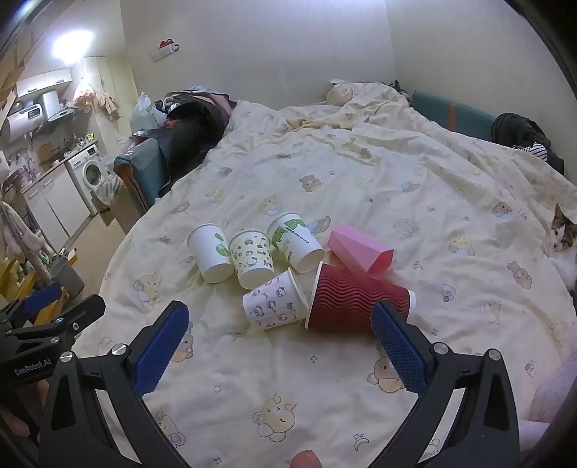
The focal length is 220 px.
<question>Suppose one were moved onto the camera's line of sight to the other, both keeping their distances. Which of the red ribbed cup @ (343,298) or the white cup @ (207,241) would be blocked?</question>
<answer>the white cup</answer>
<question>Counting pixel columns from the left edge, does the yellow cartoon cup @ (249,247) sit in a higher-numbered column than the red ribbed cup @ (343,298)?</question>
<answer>no</answer>
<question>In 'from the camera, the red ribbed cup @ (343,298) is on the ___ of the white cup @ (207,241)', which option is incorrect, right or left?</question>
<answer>left</answer>
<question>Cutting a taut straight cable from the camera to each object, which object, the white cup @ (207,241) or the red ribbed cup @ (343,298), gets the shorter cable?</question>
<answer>the red ribbed cup</answer>
